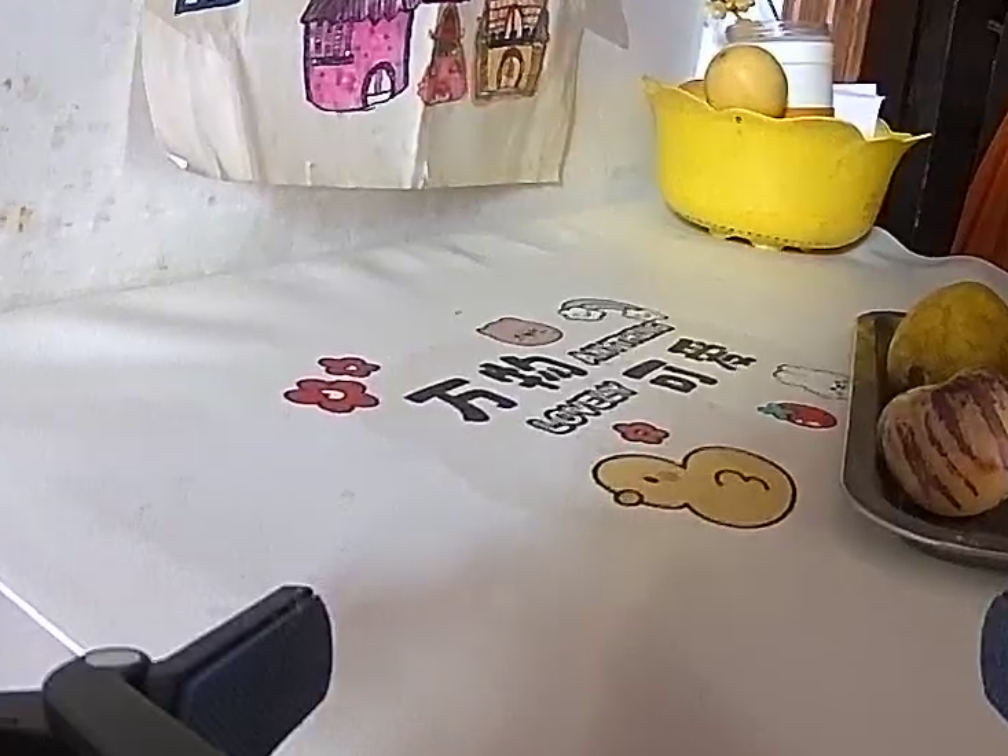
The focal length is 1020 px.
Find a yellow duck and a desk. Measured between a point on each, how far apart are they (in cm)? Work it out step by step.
Yellow duck: at (696, 487), depth: about 31.5 cm
Desk: at (208, 470), depth: about 26.1 cm
Difference across the image: about 13.6 cm
Depth difference = 31.5 - 26.1 = 5.4 cm
Total distance = sqrt(difference across the image^2 + depth difference^2) = sqrt(13.6^2 + 5.4^2) = 14.6 cm
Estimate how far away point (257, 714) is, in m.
0.106
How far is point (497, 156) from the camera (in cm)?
61.8
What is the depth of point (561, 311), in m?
0.491
